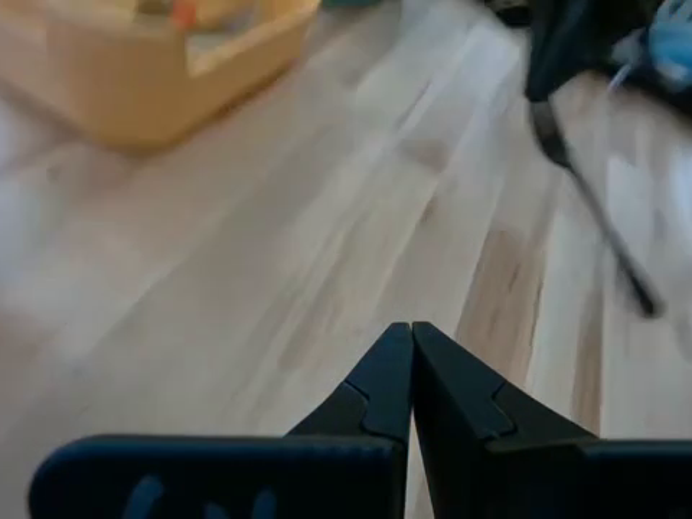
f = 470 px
(1) Is the surface at x=114, y=28 more in the foreground than the surface at x=320, y=278? (Y/N)
Solution: Y
(2) The surface at x=522, y=456 vs the surface at x=140, y=189: is the first one nearer the camera? (Y/N)
Solution: Y
(3) Estimate the camera's range to the surface at x=617, y=431. Tell me briefly.
Solution: Roughly 23.3 cm.
(4) 50 cm — is the surface at x=387, y=267 closer than that to the camera? (Y/N)
Solution: Y
(5) What's the z-distance of the surface at x=413, y=244 from the camera? Tell me briefly.
Solution: Close to 27.6 cm.
(6) If you stretched a string from the surface at x=617, y=431 straight to the surface at x=522, y=456, how long would it be? Tell me briefly.
Solution: Straight line: 23.3 cm.
(7) What's the distance between the surface at x=413, y=244 and the surface at x=387, y=267? Answer in a sentence.
Solution: That's roughly 2.8 cm.
